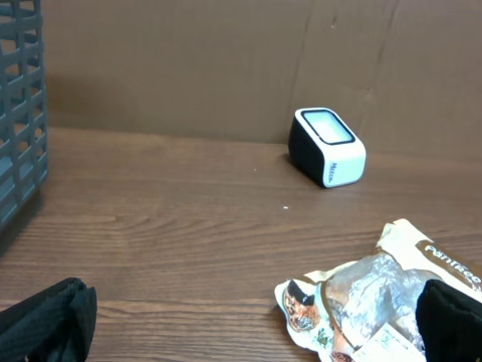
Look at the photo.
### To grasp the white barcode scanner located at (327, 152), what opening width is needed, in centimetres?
About 10.4 centimetres.

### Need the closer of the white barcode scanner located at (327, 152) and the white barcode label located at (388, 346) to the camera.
The white barcode label.

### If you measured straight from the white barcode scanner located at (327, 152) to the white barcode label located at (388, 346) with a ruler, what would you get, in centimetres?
About 29.5 centimetres.

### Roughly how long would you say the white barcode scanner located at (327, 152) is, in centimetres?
About 14.5 centimetres.

